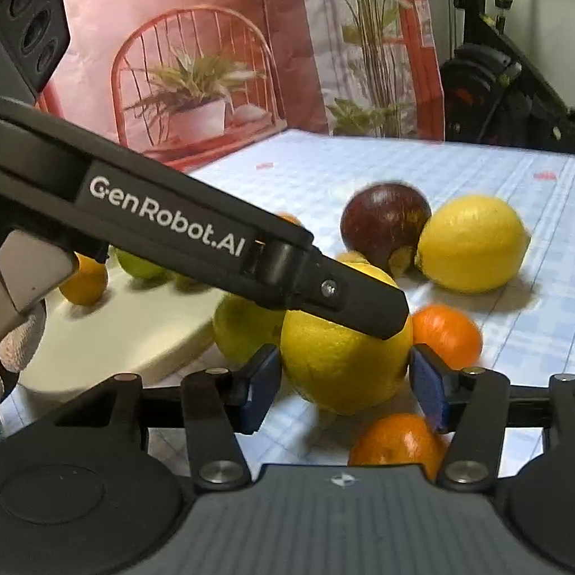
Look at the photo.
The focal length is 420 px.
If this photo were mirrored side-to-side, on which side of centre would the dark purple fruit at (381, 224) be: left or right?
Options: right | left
left
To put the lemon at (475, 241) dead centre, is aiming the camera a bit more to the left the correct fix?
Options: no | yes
no
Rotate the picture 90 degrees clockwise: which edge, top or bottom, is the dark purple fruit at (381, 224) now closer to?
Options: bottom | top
bottom
